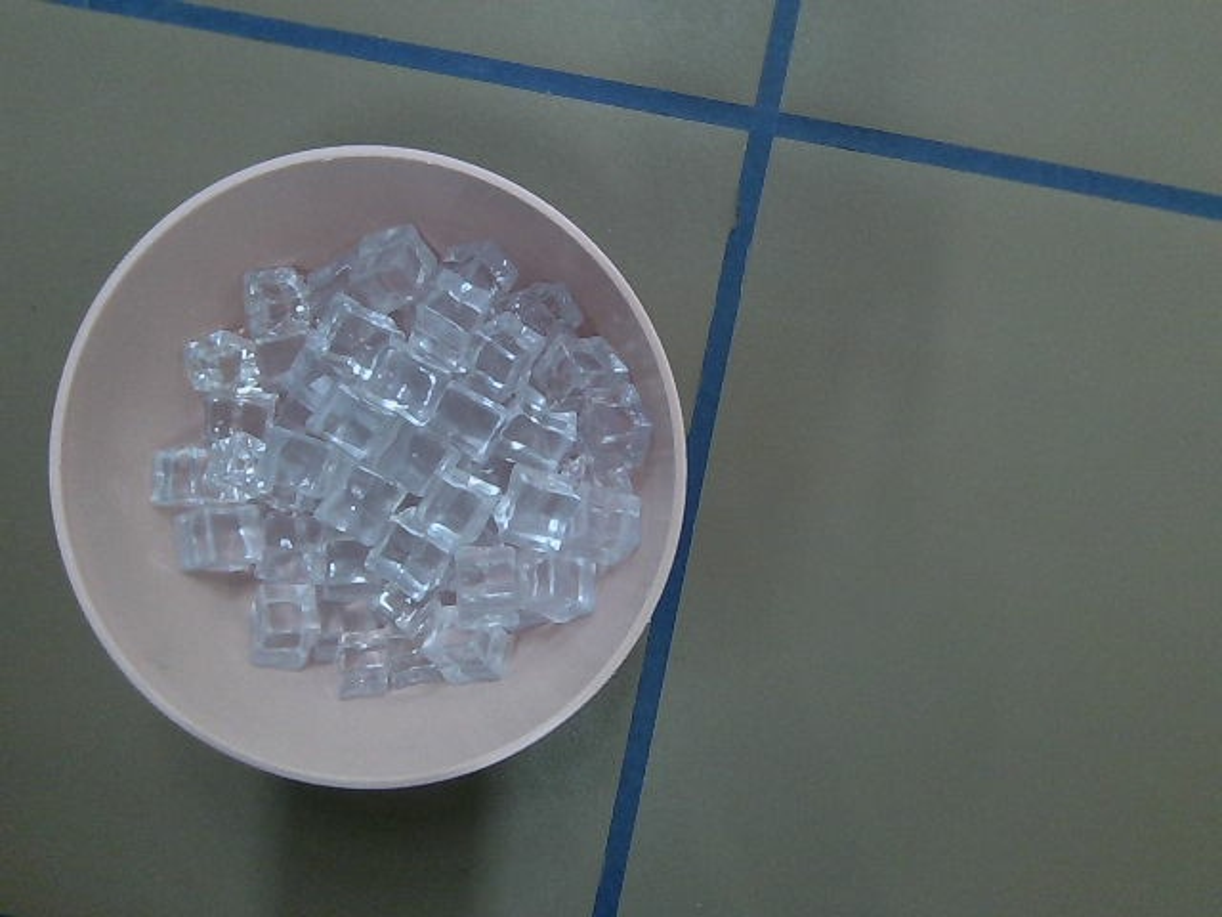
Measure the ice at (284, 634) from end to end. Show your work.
Physical size ≈ 3.1 cm
Opposite edges: (283, 668), (287, 584)
Apparent size = sqrt((287 - 283)^2 + (668 - 584)^2) = 84 px
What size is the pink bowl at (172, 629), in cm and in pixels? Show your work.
Physical size ≈ 20.0 cm
Opposite edges: (367, 148), (367, 786)
Apparent size = 786 - 148 = 638 px
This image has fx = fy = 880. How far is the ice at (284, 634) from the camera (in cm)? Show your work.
Distance = focal length * physical size / apparent size = 880 * 3.1 / 84 = 32.5 cm
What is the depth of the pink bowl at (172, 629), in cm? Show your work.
Distance = focal length * physical size / apparent size = 880 * 20.0 / 638 = 27.6 cm
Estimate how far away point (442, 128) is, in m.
0.369
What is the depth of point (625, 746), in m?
0.373
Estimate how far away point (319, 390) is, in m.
0.320
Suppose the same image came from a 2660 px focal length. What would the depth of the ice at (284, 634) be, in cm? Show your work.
Distance = focal length * physical size / apparent size = 2660 * 3.1 / 84 = 98.2 cm
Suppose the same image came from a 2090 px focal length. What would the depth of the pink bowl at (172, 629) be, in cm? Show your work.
Distance = focal length * physical size / apparent size = 2090 * 20.0 / 638 = 65.5 cm
